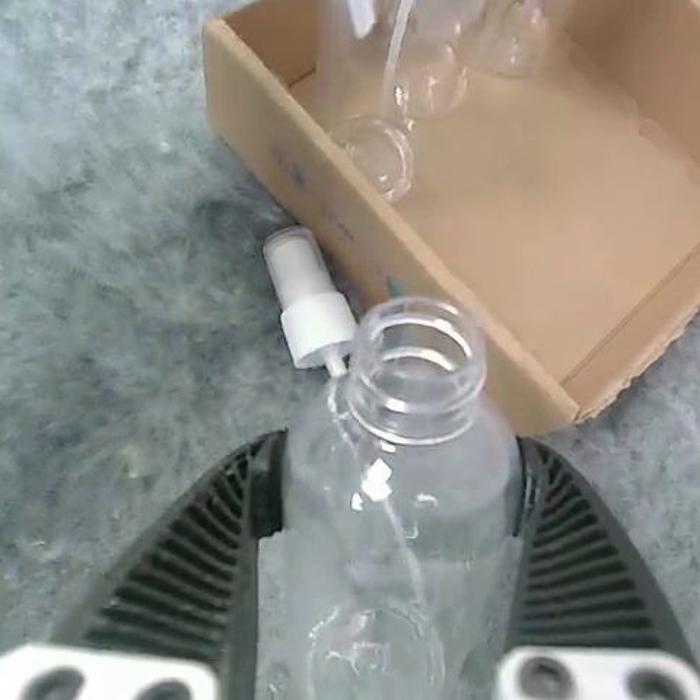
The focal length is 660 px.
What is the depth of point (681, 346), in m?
0.258
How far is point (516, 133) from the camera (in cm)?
27.0
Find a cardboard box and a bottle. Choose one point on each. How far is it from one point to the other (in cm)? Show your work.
Cardboard box: pixel (591, 196), depth ≈ 26.7 cm
Bottle: pixel (403, 487), depth ≈ 11.4 cm
Offset in the image plane ≈ 11.7 cm
Depth offset = 26.7 - 11.4 = 15.3 cm
Distance = √(offset in the image plane² + depth offset²) = √(11.7² + 15.3²) = 19.3 cm
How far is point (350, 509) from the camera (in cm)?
11.7
